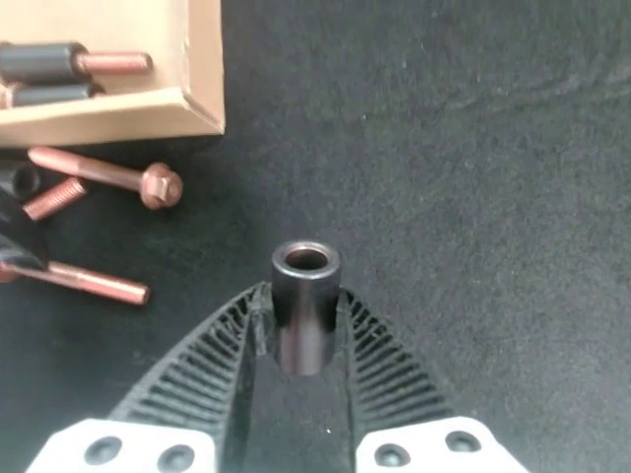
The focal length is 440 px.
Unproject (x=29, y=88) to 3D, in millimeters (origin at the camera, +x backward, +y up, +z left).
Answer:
(-201, 67, 134)

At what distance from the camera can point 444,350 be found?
188 mm

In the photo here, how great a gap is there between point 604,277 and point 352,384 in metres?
0.137

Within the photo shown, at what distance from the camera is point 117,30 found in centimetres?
21.6

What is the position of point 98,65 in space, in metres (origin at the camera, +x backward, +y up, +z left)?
(-0.200, 0.077, 0.102)

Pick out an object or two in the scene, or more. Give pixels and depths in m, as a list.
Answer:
- dark sleeve [305,276]: 0.118 m

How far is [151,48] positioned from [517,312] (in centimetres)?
20.4

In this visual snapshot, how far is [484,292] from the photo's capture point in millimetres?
186

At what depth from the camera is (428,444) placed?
0.252 feet

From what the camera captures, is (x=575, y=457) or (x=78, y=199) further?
(x=78, y=199)

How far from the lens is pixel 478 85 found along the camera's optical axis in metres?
0.194

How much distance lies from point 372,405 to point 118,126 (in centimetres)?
15.9

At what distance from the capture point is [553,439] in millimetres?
178

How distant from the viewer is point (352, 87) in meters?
0.202

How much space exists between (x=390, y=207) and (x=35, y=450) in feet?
0.675

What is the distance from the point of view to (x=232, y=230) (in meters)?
0.205
